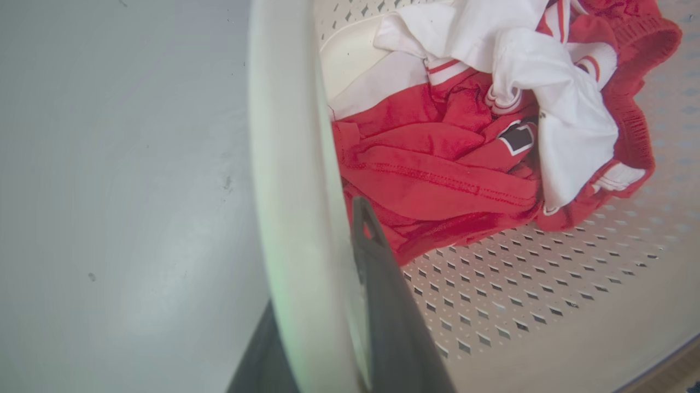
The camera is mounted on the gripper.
Operator: distance camera the spot at (544, 52)
Use centimeters. Answer in JSON.
Robot: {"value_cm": 18.0}
Operator: Measure how far the spot at (542, 27) and the spot at (56, 35) are from each other. Use centimeters. Answer in JSON.
Robot: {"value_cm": 62.9}
Operator: From the viewpoint of this shot, is the spot at (425, 171) under 11 centimeters away? Answer in JSON.
Robot: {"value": false}
Operator: distance from camera to the spot at (501, 35)? Use centimeters. Answer in JSON.
Robot: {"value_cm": 18.6}
Operator: What's the range from the camera to the spot at (56, 35)? Use centimeters. Answer in JSON.
Robot: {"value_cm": 37.6}
